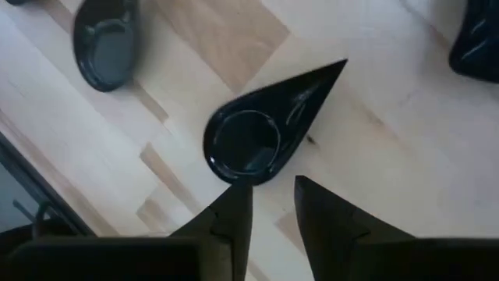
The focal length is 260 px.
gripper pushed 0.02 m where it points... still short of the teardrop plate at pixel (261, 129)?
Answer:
Yes
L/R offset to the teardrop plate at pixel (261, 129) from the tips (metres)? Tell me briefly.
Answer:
0.004 m left.
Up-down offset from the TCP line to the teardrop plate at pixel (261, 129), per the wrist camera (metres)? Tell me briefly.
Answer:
Around 0.013 m up, I think.
